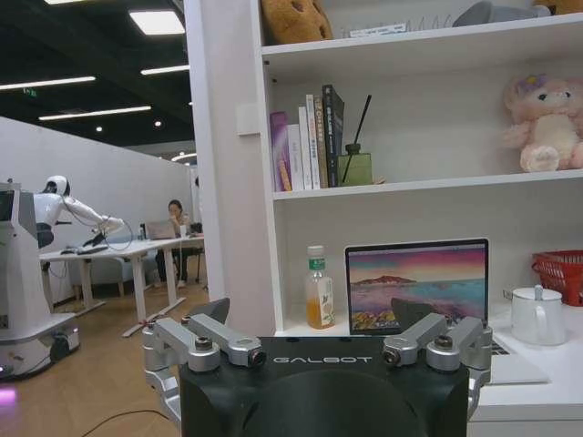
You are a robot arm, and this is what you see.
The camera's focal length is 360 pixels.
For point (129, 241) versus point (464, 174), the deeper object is point (129, 241).
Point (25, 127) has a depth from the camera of 3.87 m.
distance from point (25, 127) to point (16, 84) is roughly 2.71 m
